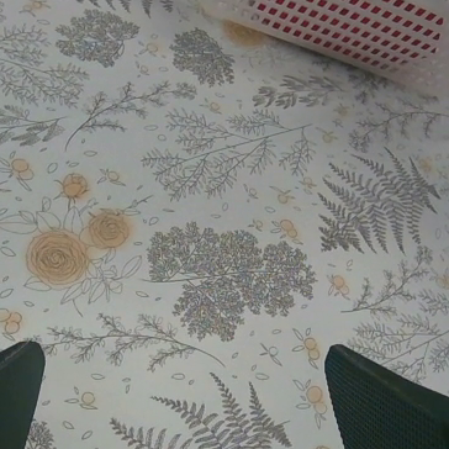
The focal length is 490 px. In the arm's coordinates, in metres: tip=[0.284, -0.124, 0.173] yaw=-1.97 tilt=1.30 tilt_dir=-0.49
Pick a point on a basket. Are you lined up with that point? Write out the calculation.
Basket: pixel (434, 43)
Going straight down, the gripper lands at: (97, 425)
Error right in the image ≈ 0.257 m
Error up in the image ≈ 0.331 m
Image right, in the arm's axes = (cos(yaw), sin(yaw)) = (cos(-1.97), sin(-1.97)) = (-0.389, -0.921)
Image up, in the arm's axes = (-sin(yaw), cos(yaw)) = (0.921, -0.389)
Move = error right · image right + error up · image up = 0.257 · (-0.389, -0.921) + 0.331 · (0.921, -0.389) = (0.205, -0.365) m
Target = tip + move = (0.284, -0.124) + (0.205, -0.365) = (0.489, -0.489) m
Length of the move = √(0.205² + (-0.365)²) = 0.419 m
Lined up (within 0.02 m)? 0.419 ≥ 0.02, so no
